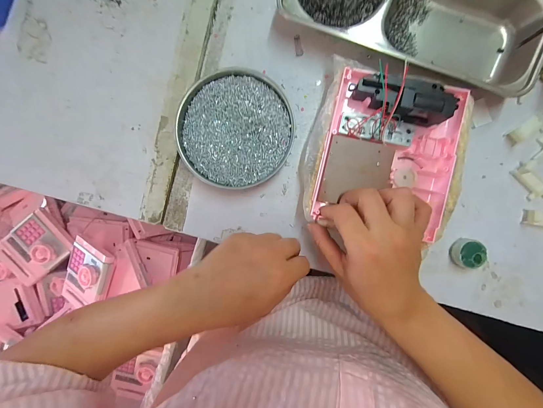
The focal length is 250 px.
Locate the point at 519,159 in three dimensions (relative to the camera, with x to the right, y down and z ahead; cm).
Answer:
(29.1, -5.3, 30.0)

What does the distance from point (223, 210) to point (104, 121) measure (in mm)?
186

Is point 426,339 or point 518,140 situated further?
point 518,140

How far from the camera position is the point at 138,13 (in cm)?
31.3

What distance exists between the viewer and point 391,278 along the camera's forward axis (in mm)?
222

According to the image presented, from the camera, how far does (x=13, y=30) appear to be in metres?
0.323

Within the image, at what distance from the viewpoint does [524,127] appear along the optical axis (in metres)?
0.296

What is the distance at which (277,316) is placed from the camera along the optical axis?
0.332 metres

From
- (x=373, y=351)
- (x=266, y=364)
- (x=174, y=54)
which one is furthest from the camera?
(x=174, y=54)

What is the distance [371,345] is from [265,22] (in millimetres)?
403

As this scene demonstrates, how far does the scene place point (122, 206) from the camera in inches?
12.66

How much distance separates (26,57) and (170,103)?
197 mm

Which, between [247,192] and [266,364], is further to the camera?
[247,192]

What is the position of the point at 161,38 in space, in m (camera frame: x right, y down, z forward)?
(-0.134, -0.201, 0.310)

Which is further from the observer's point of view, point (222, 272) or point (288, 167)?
point (288, 167)

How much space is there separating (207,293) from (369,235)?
15.2 centimetres

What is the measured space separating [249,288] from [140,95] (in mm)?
269

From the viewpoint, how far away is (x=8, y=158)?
1.060ft

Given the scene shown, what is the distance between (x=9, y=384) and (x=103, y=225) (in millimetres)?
502

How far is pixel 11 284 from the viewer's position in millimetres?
642

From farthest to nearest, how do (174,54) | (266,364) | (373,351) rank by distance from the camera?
1. (174,54)
2. (373,351)
3. (266,364)

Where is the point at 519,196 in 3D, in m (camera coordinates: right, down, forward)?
(0.291, -0.009, 0.300)

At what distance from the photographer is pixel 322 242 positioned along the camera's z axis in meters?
0.267
